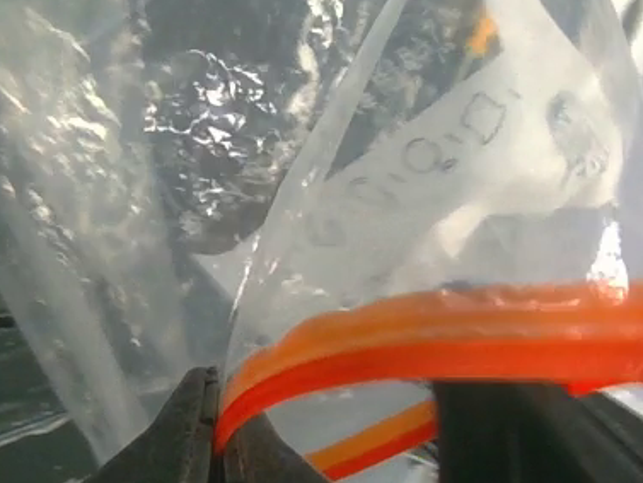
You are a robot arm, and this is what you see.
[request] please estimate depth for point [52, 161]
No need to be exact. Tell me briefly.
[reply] Estimated at 32 cm.
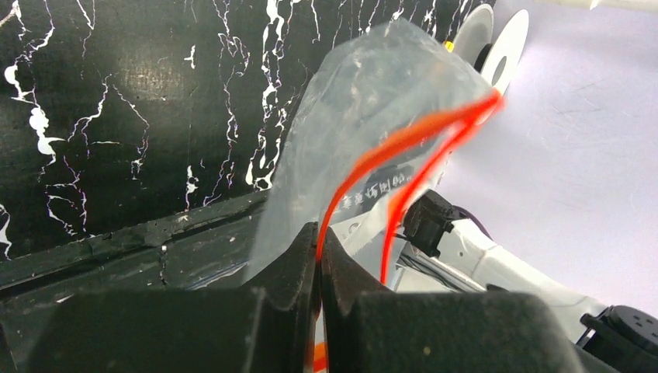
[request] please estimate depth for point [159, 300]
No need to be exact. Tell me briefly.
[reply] Estimated at 3 cm.
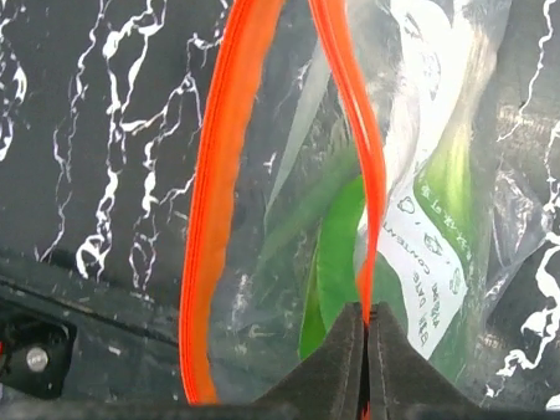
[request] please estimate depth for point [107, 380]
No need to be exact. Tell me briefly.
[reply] Estimated at 47 cm.
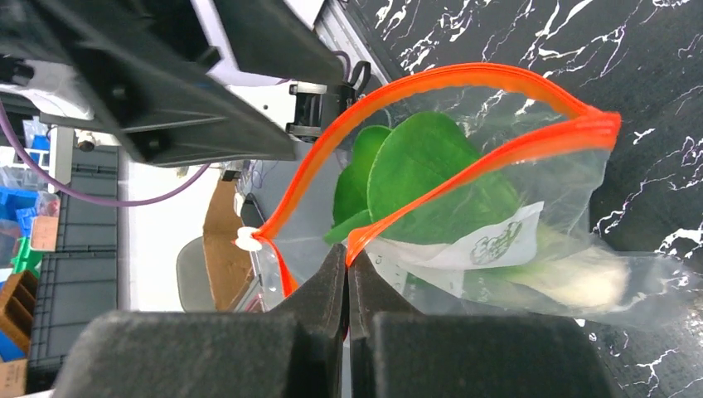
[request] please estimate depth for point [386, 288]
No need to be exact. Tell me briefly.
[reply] Estimated at 10 cm.
